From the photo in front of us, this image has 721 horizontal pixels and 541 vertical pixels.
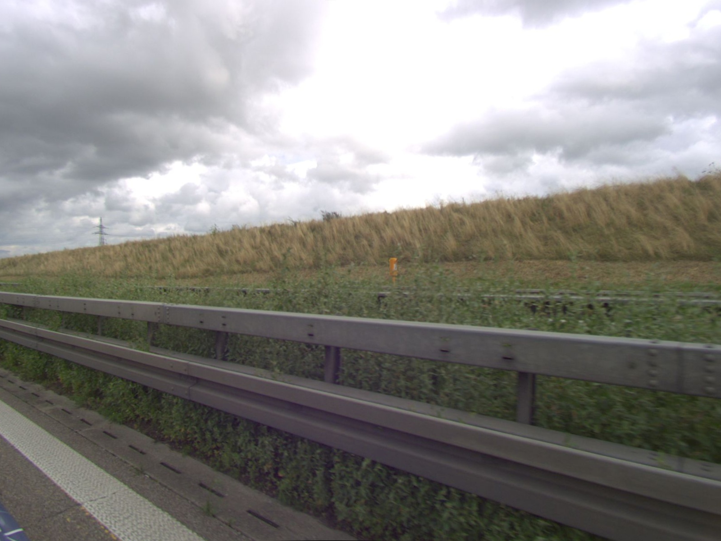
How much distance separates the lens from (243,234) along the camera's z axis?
4400cm

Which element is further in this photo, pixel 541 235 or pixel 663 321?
pixel 541 235

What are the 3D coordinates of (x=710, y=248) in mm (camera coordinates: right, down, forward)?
(13974, -851, 18896)

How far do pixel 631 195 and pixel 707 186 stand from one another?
300 centimetres

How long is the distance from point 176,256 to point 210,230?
447 cm

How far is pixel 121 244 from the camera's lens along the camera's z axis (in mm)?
63667

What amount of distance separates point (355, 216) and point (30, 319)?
29.6 m

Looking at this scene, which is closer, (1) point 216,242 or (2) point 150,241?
(1) point 216,242

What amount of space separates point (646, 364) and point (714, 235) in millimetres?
22083

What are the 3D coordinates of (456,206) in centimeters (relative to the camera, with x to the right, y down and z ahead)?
(644, -423, 3079)

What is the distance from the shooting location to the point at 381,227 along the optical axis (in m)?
31.0

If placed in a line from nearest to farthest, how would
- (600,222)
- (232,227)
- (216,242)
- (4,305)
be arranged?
(4,305), (600,222), (216,242), (232,227)

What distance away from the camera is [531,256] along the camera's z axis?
75.8 ft

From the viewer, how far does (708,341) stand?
2.11 meters

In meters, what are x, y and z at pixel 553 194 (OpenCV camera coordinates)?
(11.14, -4.28, 26.86)

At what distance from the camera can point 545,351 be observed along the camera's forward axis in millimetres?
2091

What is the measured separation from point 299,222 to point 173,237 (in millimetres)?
22483

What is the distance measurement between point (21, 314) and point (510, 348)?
8.50 m

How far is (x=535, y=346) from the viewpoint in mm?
2135

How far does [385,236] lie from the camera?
101ft

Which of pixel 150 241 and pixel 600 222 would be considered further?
pixel 150 241

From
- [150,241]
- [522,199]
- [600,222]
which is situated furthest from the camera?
[150,241]

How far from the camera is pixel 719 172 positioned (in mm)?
22500
